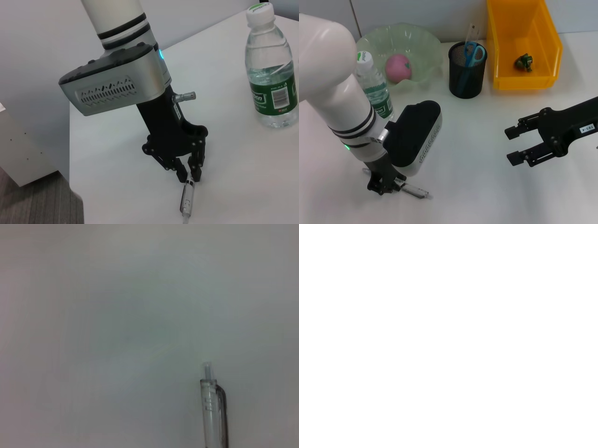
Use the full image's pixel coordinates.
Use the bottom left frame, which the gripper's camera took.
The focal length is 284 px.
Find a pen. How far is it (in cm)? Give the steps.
Position in the image: (214, 410)
Endpoints: (202, 406), (226, 404)
Size in the image = sqrt((226 - 202)^2 + (406 - 404)^2) = 24 px
Actual size: about 1.6 cm
Depth = focal length * actual size / size in the image = 284 * 1.6 / 24 = 18.9 cm
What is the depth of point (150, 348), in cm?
19.9
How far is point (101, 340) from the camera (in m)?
0.202
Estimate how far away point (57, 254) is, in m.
0.213
